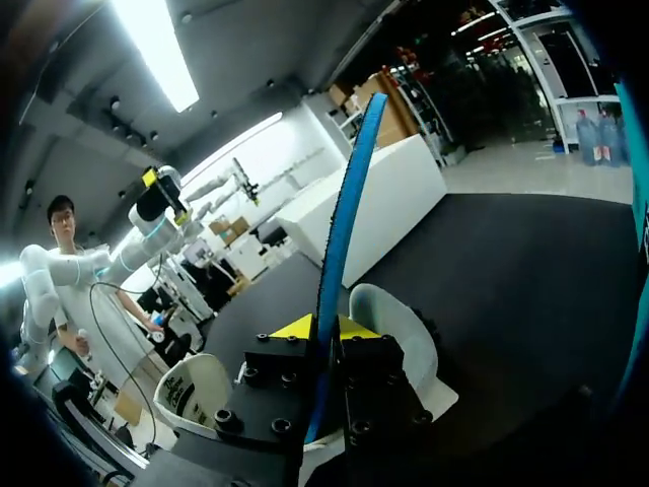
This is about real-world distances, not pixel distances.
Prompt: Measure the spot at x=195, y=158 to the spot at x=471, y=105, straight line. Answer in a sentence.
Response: The spot at x=195, y=158 and the spot at x=471, y=105 are 5.92 meters apart.

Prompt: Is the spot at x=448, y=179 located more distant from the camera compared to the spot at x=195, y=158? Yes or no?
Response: no

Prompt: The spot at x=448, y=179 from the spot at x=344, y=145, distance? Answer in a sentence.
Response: Measured point to point, the spot at x=448, y=179 and the spot at x=344, y=145 are 3.03 meters apart.

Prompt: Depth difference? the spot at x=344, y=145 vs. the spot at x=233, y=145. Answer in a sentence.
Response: Along the viewing axis, the spot at x=344, y=145 lies beyond the spot at x=233, y=145 by 0.65 meters.

